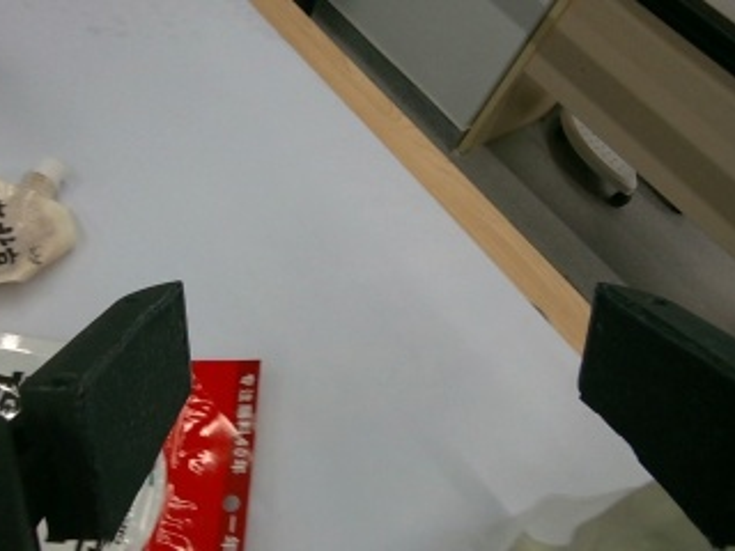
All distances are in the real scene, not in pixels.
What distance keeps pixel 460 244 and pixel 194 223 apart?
22.6 cm

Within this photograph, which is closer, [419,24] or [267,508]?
[267,508]

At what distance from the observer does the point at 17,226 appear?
292 mm

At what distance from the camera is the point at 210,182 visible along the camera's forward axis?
1.230ft

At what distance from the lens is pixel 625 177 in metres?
1.74

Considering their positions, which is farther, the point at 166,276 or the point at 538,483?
the point at 538,483

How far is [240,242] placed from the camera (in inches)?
13.99

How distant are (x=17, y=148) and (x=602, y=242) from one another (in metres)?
1.63

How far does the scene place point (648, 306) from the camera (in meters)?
0.09

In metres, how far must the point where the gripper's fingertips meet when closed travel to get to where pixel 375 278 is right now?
0.27

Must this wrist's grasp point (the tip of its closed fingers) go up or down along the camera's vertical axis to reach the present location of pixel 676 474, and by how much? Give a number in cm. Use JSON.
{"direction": "down", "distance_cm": 2.3}

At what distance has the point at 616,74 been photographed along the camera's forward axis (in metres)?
1.26

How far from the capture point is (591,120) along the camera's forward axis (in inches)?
52.73

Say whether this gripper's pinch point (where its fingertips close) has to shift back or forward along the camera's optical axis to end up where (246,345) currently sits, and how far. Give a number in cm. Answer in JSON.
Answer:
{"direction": "forward", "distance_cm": 20.0}

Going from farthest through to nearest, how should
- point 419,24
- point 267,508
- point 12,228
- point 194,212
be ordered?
point 419,24 > point 194,212 > point 12,228 > point 267,508

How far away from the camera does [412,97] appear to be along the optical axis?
164.6cm

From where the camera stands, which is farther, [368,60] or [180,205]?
[368,60]

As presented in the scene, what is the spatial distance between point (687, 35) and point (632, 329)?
102.5 cm

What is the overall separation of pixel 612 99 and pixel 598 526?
4.179 ft

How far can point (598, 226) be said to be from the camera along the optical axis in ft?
5.49

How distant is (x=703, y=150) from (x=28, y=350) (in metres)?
1.39

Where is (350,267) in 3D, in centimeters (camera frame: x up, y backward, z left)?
(0.6, -38.2, 1.4)

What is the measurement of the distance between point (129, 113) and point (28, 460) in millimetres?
387

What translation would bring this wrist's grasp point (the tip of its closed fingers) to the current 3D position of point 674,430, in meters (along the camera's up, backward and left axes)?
(-0.017, 0.036, -0.043)

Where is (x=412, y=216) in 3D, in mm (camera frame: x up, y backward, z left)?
(51, -440, -39)

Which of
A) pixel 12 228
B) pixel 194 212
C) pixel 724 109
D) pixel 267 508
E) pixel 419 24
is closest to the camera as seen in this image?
pixel 267 508

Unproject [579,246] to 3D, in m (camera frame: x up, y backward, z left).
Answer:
(0.089, -1.573, -0.653)
